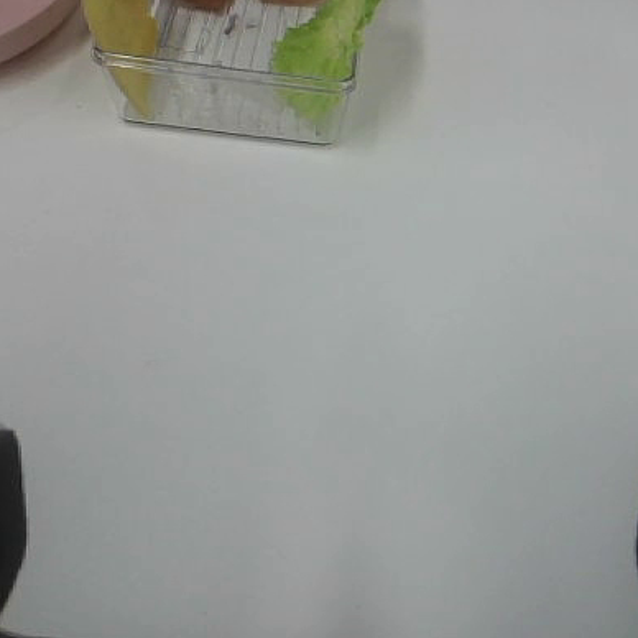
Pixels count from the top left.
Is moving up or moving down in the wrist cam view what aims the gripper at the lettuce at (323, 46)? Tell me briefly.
Go up.
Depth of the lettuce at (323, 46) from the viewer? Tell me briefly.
Roughly 42.9 cm from the viewpoint.
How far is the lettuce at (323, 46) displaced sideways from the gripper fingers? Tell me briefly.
My estimate is 0.1 cm to the left.
